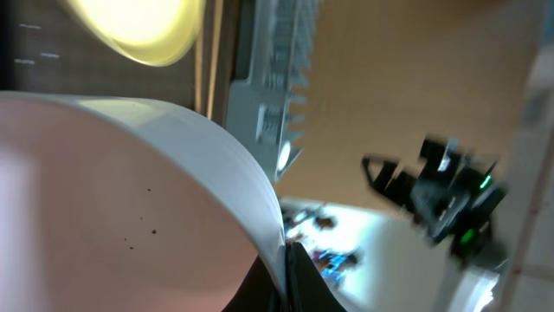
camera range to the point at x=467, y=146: 935 millimetres.
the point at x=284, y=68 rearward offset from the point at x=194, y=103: 108 millimetres.
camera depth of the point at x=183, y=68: 324 millimetres.
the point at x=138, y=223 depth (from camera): 138 millimetres.
